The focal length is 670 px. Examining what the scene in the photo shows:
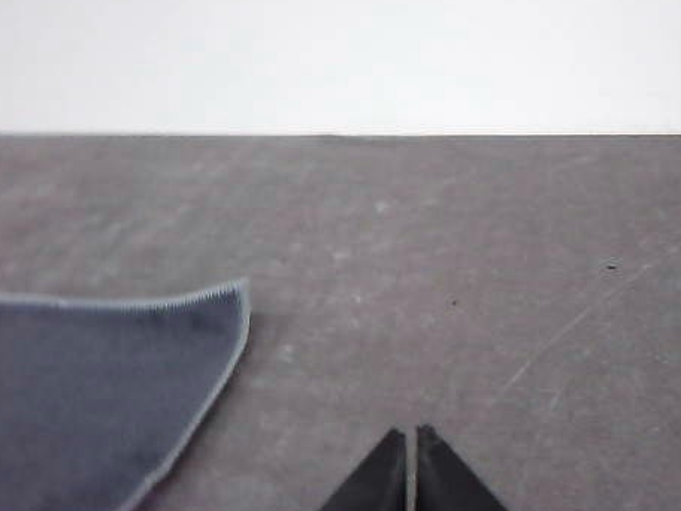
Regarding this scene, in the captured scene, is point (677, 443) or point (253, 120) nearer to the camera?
point (677, 443)

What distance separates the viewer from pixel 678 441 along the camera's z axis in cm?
29.0

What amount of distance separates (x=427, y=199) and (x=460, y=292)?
0.16m

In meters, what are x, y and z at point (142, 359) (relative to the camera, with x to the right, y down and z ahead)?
(-0.110, 0.058, 0.390)

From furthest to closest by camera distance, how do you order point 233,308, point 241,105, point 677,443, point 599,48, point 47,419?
1. point 241,105
2. point 599,48
3. point 233,308
4. point 47,419
5. point 677,443

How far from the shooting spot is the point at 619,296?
40.2cm

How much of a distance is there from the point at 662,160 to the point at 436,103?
0.762ft

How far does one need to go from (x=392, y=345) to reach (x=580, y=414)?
11.1cm

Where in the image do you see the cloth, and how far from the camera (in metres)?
(54,428), 0.342 metres

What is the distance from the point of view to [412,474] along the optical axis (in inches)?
8.71

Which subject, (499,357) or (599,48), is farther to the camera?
(599,48)

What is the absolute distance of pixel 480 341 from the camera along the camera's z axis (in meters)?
0.37

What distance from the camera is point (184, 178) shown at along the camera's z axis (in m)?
0.65

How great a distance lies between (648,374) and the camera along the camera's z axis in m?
0.33

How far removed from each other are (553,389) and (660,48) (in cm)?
45.6

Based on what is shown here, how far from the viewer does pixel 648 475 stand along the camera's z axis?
0.27 m

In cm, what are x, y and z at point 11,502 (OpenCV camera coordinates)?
(-14.0, 10.6, 30.0)

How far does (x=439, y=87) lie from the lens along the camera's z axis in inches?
27.58
